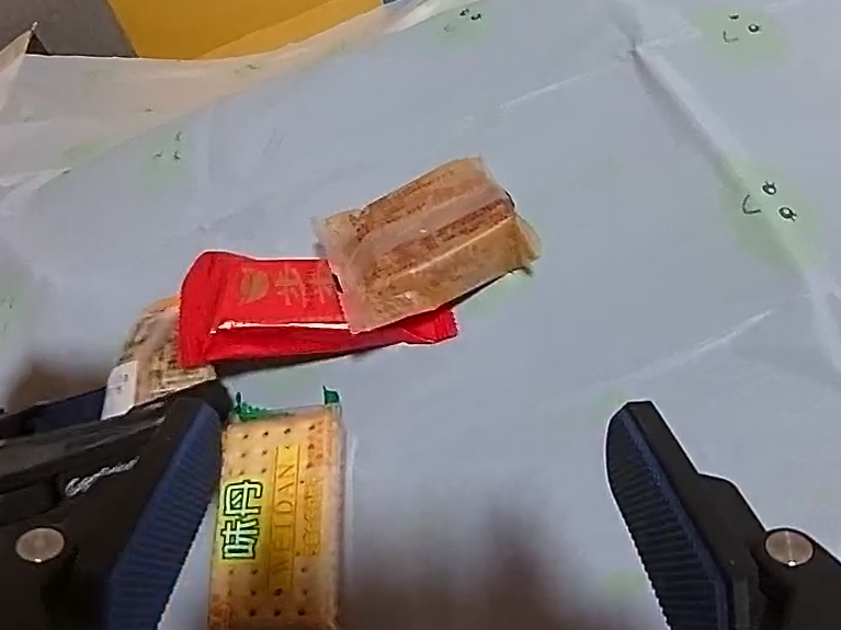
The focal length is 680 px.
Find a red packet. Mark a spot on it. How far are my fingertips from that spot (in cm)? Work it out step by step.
Where the fingertips would meet: pixel (417, 412), depth ≈ 12.9 cm
Red packet: pixel (298, 308), depth ≈ 28.0 cm
Ahead = object depth - fingertip depth = 28.0 - 12.9 = 15.1 cm
Right of the fingertips ≈ -4.9 cm
Down from the fingertips ≈ -0.2 cm
Straight-line distance = sqrt(ahead^2 + right^2 + down^2) = sqrt(15.1^2 + (-4.9)^2 + (-0.2)^2) = 15.9 cm
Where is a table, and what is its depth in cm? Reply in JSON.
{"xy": [803, 144], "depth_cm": 26.9}
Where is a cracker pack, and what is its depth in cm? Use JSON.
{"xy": [282, 533], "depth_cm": 22.0}
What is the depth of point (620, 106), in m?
0.323
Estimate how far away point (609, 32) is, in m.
0.363
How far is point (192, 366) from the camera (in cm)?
27.4
